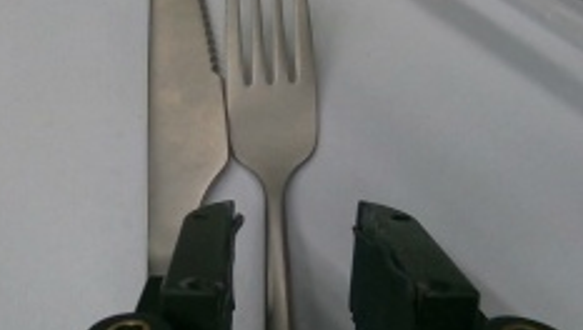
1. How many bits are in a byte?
Eight
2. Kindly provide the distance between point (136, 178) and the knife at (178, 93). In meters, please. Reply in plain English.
Best guess: 0.026 metres.
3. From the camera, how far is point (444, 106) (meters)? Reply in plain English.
I'd estimate 0.143 metres.
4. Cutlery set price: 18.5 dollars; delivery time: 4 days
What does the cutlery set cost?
18.5 dollars
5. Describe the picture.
A metal knife and fork lie side by side on a pale surface, with two dark gripper fingers at the bottom.
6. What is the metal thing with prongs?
A fork
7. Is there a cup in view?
No, there isn't.
